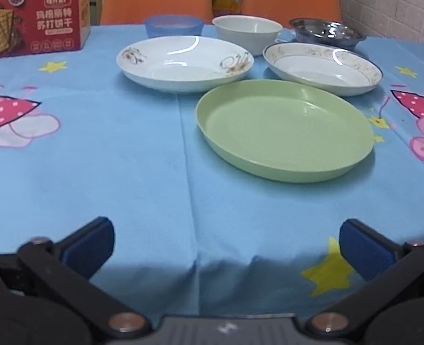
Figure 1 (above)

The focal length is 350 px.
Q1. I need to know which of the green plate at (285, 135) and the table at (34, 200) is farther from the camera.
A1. Measured from the camera, the farther of the green plate at (285, 135) and the table at (34, 200) is the green plate.

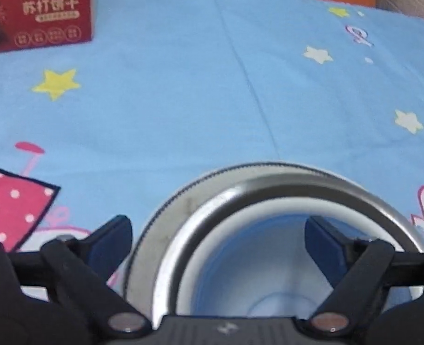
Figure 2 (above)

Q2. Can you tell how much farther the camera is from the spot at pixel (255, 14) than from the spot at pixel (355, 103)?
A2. Compared with the spot at pixel (355, 103), the spot at pixel (255, 14) is farther from the lens by 0.099m.

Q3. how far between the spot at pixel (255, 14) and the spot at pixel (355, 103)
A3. The straight-line distance between the spot at pixel (255, 14) and the spot at pixel (355, 103) is 0.197m.

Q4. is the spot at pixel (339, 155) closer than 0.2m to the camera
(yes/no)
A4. No.

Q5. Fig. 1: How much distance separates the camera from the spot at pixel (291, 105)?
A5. The estimated depth of the spot at pixel (291, 105) from the camera is 0.396m.

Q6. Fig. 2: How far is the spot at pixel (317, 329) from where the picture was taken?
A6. Along the camera's viewing axis, the spot at pixel (317, 329) is 0.061m out.

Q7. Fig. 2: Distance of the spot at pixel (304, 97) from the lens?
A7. The camera depth at the spot at pixel (304, 97) is 0.330m.

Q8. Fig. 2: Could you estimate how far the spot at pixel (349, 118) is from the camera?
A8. The distance from the camera to the spot at pixel (349, 118) is 0.319m.

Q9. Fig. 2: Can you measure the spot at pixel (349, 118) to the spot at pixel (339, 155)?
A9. The spot at pixel (349, 118) and the spot at pixel (339, 155) sit about 0.056m from each other.

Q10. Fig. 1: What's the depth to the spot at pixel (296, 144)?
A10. The camera sees the spot at pixel (296, 144) at a depth of 0.331m.

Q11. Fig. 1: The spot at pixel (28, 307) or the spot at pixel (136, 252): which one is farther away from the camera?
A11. Between the spot at pixel (28, 307) and the spot at pixel (136, 252), the greater distance from the camera belongs to the spot at pixel (136, 252).

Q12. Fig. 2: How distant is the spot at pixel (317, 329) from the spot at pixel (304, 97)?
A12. The spot at pixel (317, 329) lies at a distance from the spot at pixel (304, 97) of about 0.297m.

